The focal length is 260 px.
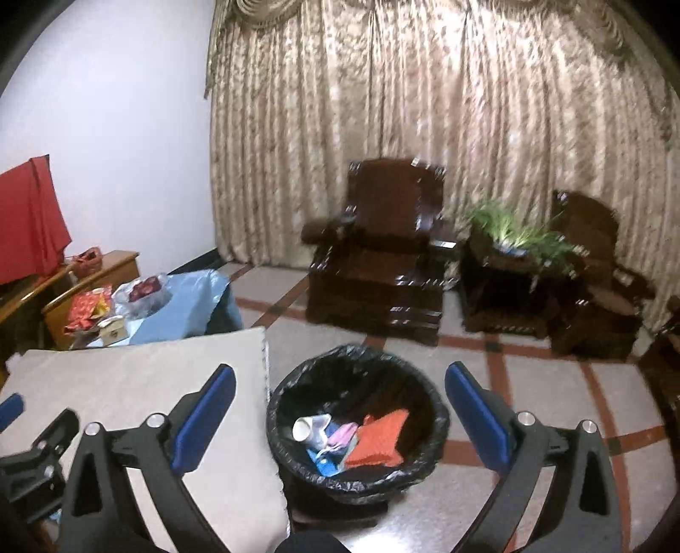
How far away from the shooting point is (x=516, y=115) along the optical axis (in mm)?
1282

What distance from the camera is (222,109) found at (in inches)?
79.05

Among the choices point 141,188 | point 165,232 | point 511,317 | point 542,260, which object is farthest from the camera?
point 165,232

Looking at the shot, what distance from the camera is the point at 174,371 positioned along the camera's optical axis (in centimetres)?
56.4

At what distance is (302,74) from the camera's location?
1686mm

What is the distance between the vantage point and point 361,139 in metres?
1.791

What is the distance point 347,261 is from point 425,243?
0.568 meters

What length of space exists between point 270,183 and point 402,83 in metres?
1.454

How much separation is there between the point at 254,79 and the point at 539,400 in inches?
128.35

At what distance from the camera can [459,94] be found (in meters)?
1.397

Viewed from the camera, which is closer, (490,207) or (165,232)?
(490,207)

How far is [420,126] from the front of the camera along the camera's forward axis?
1.619 m

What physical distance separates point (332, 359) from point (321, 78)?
2.226 m

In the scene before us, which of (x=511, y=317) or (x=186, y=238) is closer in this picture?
(x=511, y=317)

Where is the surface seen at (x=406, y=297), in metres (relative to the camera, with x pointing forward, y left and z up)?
(1.354, -0.346, -0.035)

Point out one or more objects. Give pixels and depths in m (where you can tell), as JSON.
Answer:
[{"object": "white paper cup", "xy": [303, 428], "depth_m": 0.452}, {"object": "orange-red wrapper", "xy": [381, 438], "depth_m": 0.419}, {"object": "trash bin", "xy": [357, 426]}, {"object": "potted plant", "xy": [514, 238], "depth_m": 1.315}]

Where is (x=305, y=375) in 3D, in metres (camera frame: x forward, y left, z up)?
(0.545, 0.077, -0.184)

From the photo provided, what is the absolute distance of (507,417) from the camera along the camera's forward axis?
7.5 centimetres
